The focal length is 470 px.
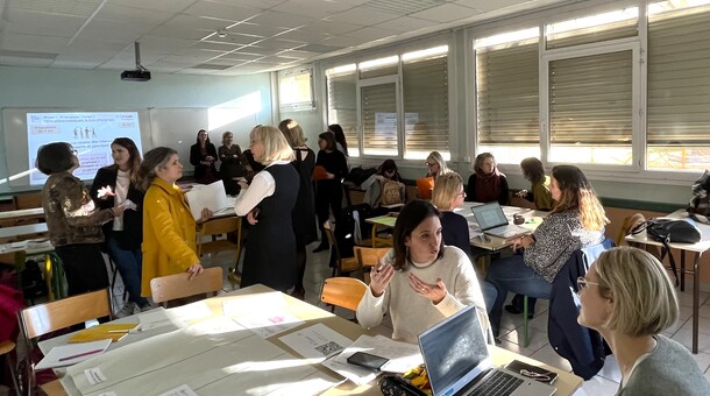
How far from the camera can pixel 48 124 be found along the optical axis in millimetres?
8031

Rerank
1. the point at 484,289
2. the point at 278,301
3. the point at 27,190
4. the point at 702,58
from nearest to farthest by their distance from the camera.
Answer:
the point at 278,301 < the point at 484,289 < the point at 702,58 < the point at 27,190

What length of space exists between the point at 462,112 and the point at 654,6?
2.45 m

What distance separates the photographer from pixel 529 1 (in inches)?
191

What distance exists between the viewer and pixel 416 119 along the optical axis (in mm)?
7191

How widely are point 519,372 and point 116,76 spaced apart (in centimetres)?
895

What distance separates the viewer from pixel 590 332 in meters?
2.68

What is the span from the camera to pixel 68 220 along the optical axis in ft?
10.0

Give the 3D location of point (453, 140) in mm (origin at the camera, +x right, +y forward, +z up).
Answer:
(1366, 6562, 800)

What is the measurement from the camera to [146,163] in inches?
110

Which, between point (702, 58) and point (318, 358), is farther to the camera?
point (702, 58)

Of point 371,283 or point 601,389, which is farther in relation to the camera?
point 601,389

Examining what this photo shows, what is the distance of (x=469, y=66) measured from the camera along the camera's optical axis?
20.5ft

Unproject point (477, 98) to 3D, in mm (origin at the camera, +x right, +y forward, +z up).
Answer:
(1632, 6281, 1323)

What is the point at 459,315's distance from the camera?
1.41 meters

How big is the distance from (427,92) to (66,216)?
514 centimetres

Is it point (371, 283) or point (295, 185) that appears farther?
point (295, 185)

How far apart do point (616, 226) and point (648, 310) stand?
427 cm

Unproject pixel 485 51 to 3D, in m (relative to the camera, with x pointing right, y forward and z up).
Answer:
(1.69, 6.09, 1.88)

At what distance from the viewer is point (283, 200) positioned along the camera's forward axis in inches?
113

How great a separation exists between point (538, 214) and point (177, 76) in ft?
24.3

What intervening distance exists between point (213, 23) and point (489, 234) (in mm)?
3737

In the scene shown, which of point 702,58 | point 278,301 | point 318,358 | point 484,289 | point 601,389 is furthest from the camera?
point 702,58
